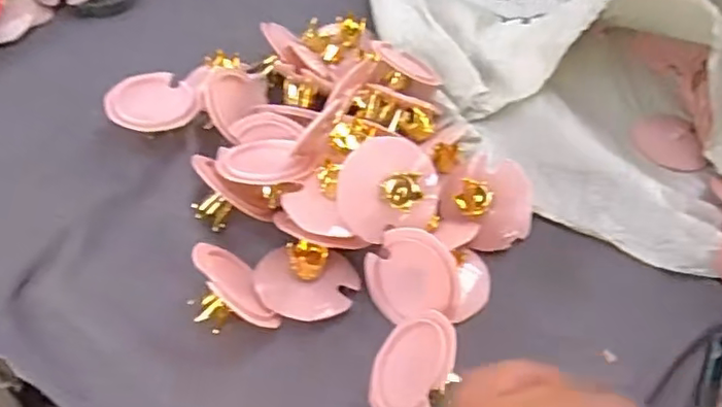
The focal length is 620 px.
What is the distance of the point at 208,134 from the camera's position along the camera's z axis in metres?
0.563

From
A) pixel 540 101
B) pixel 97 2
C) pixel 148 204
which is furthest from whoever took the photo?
pixel 97 2

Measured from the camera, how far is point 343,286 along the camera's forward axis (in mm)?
465

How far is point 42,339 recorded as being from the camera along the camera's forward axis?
464mm

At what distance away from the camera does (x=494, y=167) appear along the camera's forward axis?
0.502m

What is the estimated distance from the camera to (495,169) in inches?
19.74

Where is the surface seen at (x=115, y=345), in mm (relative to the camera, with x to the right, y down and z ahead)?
(-173, 101, 454)

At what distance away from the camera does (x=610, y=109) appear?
25.58 inches

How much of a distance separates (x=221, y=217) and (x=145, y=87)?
150 mm

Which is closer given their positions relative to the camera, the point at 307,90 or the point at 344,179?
the point at 344,179

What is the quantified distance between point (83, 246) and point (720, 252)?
1.621 feet

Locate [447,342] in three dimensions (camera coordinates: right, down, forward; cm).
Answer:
(5.4, 8.6, 38.7)

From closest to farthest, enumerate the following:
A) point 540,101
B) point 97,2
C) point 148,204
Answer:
point 148,204
point 540,101
point 97,2

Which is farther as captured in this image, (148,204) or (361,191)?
(148,204)

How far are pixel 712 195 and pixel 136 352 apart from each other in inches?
19.41

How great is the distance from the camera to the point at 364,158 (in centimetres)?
43.9

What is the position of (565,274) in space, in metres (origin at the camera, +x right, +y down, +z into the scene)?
(0.169, 0.058, 0.507)

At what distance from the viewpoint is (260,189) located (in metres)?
0.483

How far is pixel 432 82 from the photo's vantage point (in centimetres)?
60.0

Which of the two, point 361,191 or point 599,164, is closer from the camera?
point 361,191

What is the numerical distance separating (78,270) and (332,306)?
18.6 cm

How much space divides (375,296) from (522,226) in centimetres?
13.9

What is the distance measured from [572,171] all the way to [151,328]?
371 millimetres
